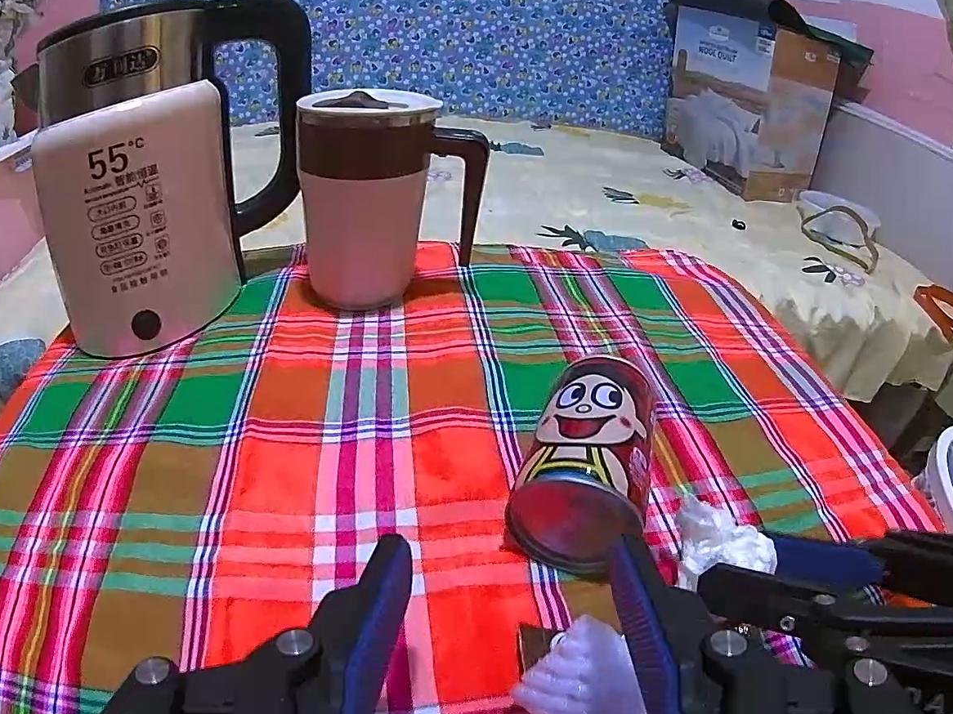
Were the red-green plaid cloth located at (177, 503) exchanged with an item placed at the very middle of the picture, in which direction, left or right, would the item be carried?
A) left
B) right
A
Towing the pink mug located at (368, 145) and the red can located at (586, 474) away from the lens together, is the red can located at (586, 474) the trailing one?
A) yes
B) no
A
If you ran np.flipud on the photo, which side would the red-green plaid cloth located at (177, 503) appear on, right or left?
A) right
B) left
B
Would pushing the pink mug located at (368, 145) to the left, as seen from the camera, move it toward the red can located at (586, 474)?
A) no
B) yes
A
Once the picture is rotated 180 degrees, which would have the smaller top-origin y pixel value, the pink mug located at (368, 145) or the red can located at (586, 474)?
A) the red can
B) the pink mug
A
